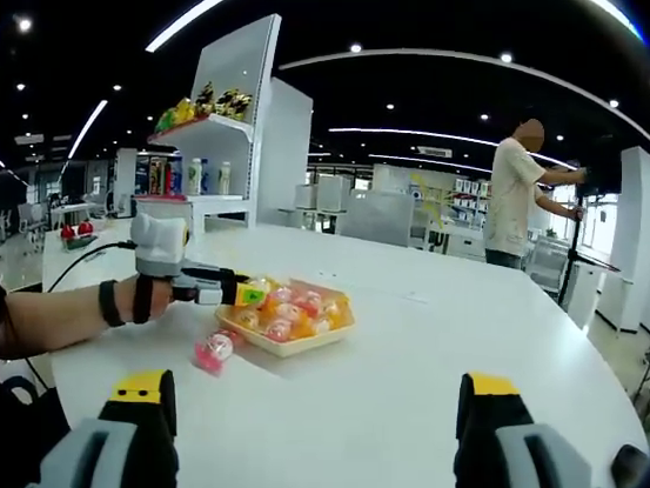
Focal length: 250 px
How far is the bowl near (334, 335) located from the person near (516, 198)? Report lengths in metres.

1.287 metres

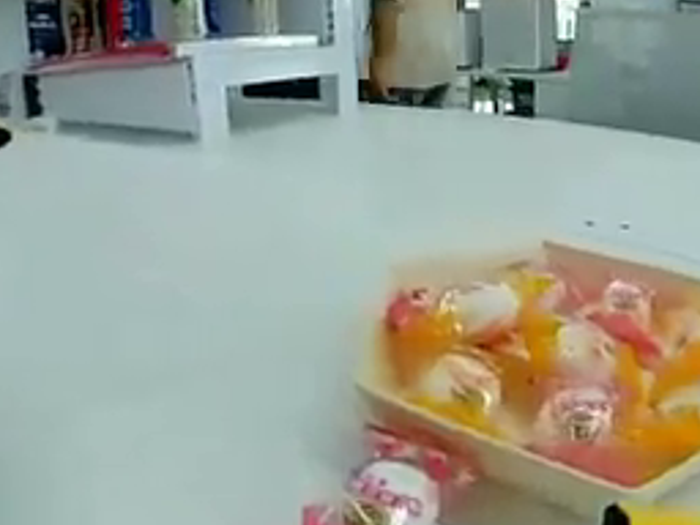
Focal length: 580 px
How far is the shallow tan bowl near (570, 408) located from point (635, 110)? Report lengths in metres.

1.360 metres

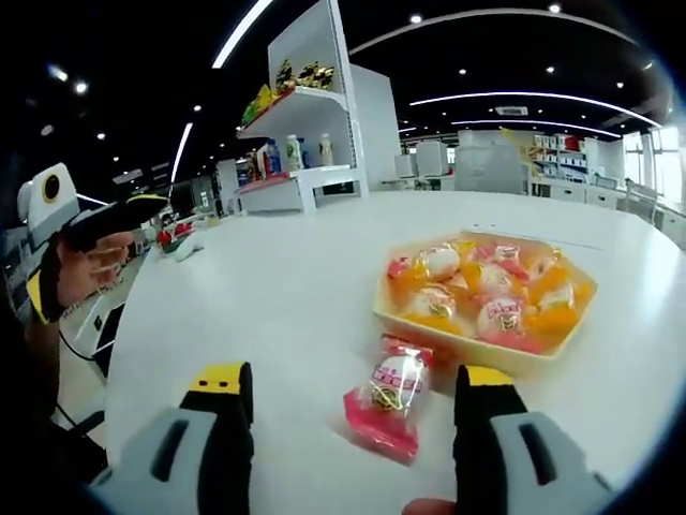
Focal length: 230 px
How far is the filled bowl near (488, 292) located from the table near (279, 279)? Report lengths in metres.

0.256 metres

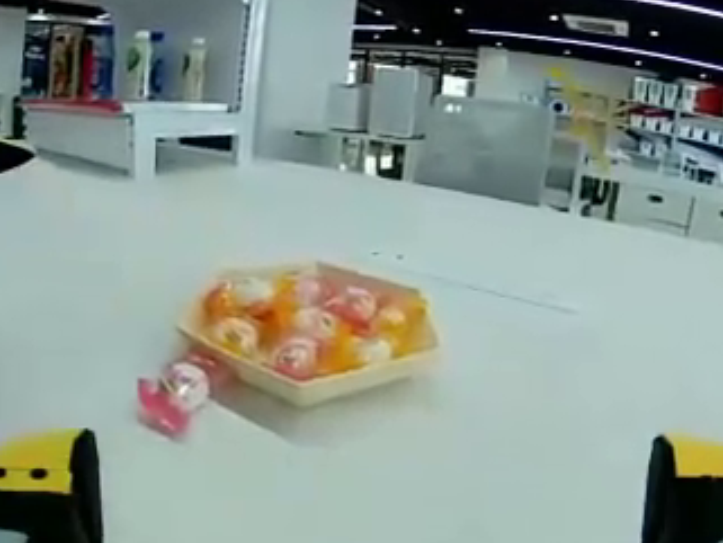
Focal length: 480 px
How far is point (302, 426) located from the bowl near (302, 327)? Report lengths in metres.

0.091 metres

